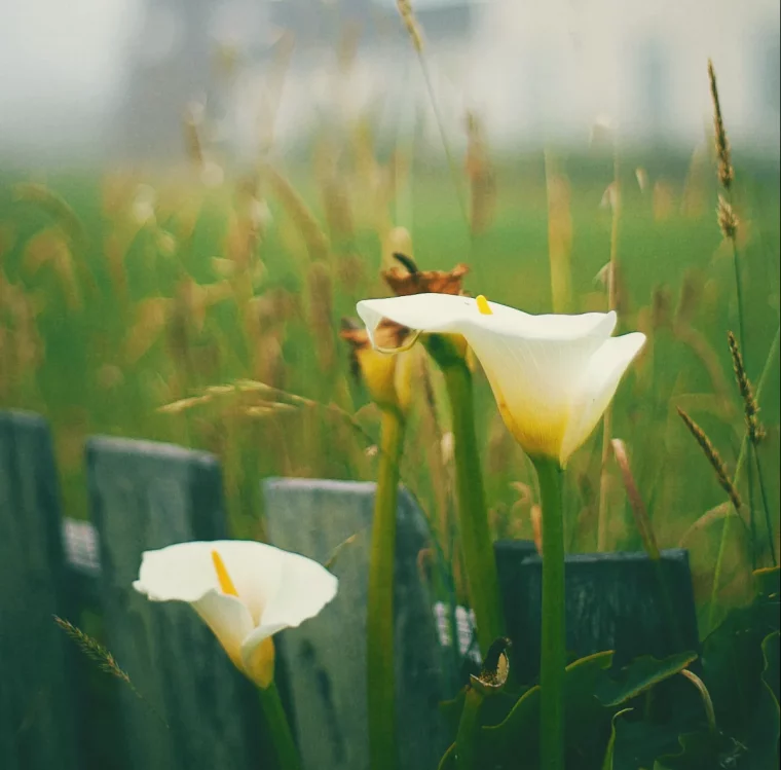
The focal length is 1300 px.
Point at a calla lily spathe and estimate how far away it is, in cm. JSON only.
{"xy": [528, 362], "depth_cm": 53.3}
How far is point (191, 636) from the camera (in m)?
0.716
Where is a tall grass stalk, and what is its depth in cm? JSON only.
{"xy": [609, 409], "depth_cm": 72.6}
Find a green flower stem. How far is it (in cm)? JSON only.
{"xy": [473, 509], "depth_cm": 62.8}
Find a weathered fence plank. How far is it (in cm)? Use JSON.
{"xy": [601, 602], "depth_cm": 66.5}
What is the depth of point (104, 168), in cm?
71.3
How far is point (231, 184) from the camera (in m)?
0.777
